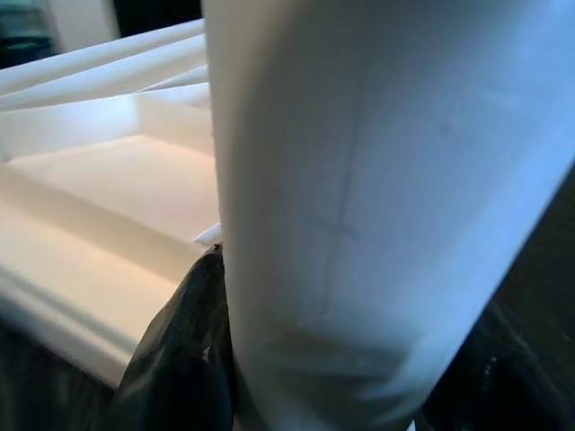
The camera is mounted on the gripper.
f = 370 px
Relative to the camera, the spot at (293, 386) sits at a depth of 58 mm.
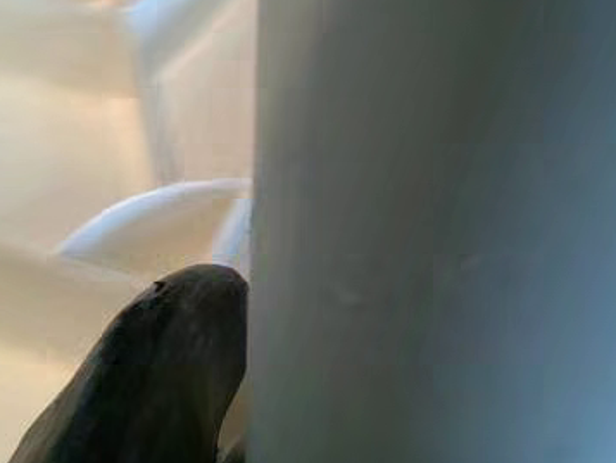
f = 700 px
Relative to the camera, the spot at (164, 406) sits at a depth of 65 mm.
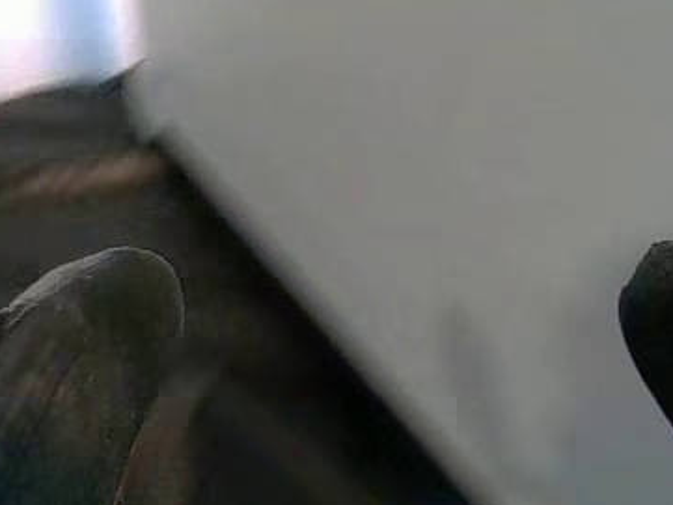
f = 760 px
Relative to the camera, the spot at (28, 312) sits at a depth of 75 mm.
